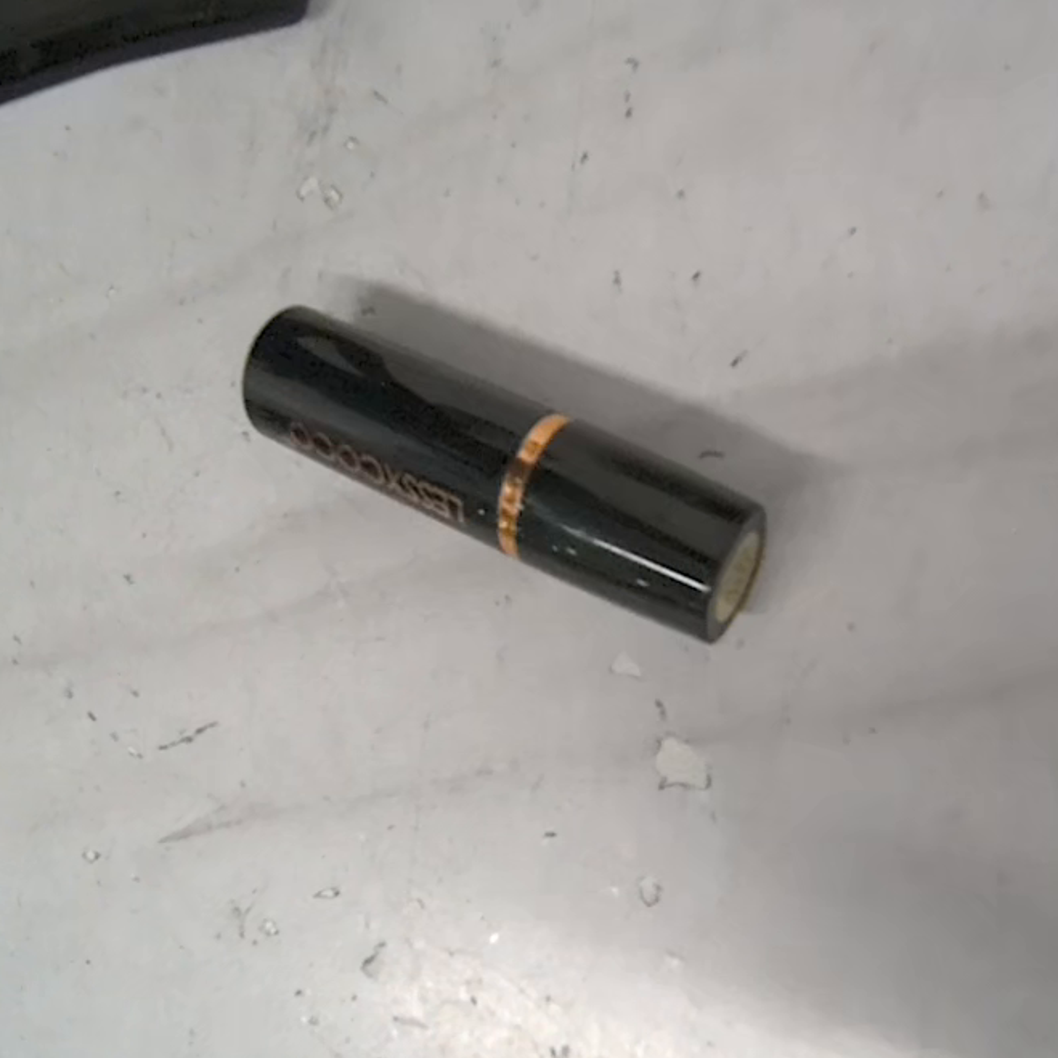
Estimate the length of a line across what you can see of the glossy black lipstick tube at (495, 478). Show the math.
Actual span ≈ 1.9 cm
Opposite edges: (471, 535), (530, 402)
Span in the image = sqrt((530 - 471)^2 + (535 - 402)^2) = 145 px
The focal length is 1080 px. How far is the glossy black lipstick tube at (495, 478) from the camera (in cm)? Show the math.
Distance from the camera = focal length * actual span / span in the image = 1080 * 1.9 / 145 = 14.2 cm
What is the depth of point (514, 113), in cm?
16.4
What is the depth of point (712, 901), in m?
0.158
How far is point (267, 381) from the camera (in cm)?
15.9
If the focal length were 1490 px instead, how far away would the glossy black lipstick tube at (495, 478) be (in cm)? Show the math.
Distance from the camera = focal length * actual span / span in the image = 1490 * 1.9 / 145 = 19.5 cm
